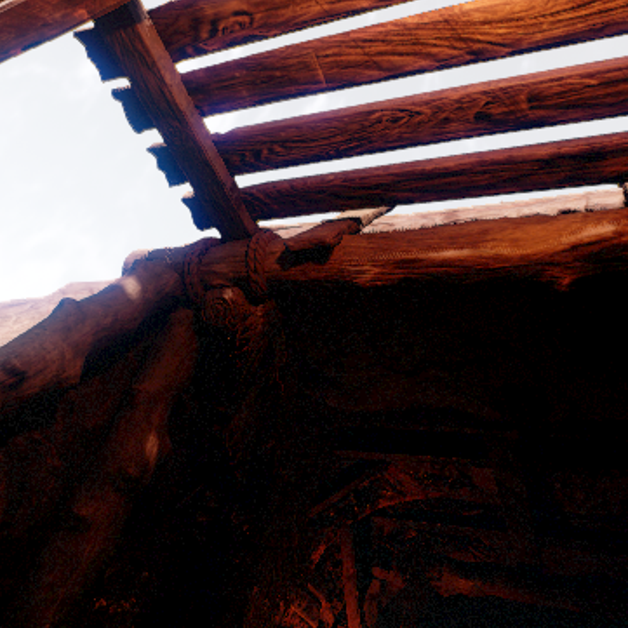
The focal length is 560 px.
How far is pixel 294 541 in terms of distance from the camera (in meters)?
4.89

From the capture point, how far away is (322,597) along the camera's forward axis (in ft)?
22.3

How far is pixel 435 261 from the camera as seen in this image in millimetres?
3475

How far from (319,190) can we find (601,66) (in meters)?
1.87

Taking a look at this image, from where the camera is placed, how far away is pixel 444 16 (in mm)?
2830

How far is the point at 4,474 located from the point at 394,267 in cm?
261

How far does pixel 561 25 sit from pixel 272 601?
4557mm

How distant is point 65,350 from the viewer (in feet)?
10.9

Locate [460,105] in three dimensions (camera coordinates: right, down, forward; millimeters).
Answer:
(858, -1230, 3180)

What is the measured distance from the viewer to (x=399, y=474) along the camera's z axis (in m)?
6.40

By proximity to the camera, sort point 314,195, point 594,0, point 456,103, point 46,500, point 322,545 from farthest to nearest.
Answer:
point 322,545 > point 314,195 > point 46,500 > point 456,103 > point 594,0

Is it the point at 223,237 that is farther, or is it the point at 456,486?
the point at 456,486

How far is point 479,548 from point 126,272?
6443mm

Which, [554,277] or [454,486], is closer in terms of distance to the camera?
[554,277]

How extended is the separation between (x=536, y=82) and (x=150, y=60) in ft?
7.41

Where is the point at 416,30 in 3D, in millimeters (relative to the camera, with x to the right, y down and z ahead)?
(557, -1539, 2918)

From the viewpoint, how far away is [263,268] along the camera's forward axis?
3.98 meters

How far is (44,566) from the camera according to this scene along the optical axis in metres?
3.25

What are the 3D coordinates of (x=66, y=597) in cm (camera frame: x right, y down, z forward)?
(-135, 154, 317)

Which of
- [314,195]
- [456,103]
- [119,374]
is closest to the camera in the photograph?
[456,103]

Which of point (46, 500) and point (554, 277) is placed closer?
point (554, 277)

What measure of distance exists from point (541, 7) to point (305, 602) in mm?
6094

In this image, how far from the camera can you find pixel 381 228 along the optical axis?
4.19 meters
